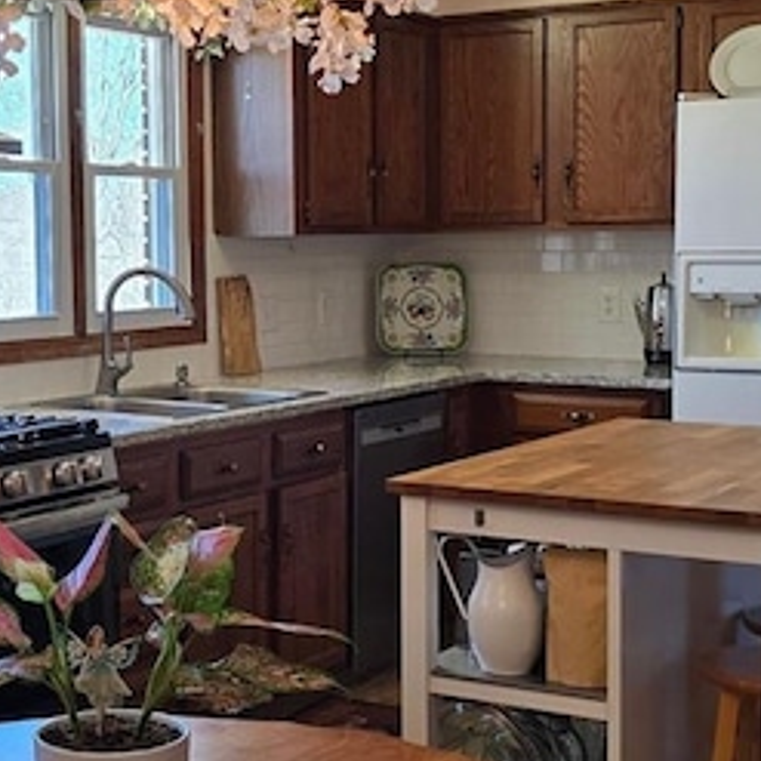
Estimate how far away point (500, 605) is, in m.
3.320
